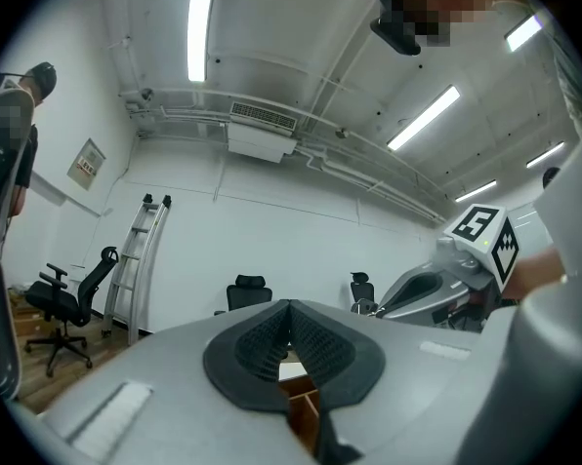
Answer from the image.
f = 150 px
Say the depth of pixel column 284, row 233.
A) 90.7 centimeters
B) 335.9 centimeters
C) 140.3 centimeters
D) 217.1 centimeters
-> B
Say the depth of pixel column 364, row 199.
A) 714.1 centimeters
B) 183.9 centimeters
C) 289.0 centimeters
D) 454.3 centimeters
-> D
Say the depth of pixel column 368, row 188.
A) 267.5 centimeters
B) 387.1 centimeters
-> B
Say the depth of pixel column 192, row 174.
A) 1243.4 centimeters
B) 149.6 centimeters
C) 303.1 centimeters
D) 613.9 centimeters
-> C
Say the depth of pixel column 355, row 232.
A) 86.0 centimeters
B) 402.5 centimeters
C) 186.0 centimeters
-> B
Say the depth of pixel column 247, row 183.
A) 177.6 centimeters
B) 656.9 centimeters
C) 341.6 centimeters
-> C
